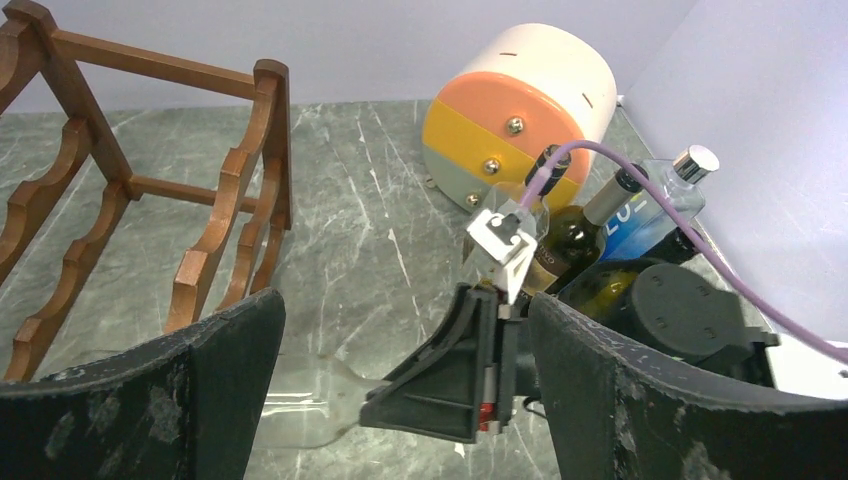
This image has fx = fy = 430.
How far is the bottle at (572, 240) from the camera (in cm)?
46.8
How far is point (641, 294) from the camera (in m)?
0.25
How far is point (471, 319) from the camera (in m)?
0.29
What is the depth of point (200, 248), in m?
0.30
